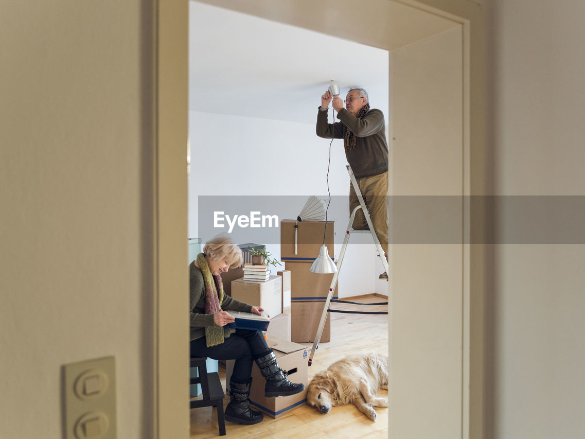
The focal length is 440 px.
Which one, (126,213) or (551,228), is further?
(551,228)

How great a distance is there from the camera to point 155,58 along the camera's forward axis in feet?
2.36

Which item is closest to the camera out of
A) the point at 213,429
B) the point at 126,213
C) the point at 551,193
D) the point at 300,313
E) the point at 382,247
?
the point at 126,213

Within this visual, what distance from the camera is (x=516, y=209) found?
3.97 feet

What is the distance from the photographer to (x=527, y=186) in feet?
3.87

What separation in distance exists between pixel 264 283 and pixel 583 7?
2.98 meters

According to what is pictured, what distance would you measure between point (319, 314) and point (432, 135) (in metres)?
3.28

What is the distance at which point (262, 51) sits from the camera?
306cm

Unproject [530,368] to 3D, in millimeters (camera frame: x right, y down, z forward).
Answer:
(652, 408, 1193)

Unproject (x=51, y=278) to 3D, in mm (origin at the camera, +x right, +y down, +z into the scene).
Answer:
(-364, 88, 663)

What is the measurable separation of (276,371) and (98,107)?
238cm

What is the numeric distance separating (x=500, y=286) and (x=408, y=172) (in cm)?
43

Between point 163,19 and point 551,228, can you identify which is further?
point 551,228

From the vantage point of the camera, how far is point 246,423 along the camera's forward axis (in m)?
2.74

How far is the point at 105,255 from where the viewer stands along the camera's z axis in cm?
70

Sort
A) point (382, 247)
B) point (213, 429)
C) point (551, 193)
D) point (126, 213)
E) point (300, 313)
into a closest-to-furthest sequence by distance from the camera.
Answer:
point (126, 213) < point (551, 193) < point (213, 429) < point (382, 247) < point (300, 313)

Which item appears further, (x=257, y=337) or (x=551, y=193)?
(x=257, y=337)

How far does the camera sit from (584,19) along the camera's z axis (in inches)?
41.4

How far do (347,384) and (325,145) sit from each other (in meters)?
3.73

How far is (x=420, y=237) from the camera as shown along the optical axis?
1.35 m

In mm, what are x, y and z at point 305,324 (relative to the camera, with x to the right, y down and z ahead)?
(132, 1030, 4288)

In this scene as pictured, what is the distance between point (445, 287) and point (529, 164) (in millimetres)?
411

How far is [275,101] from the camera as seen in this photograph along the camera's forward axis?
450 cm
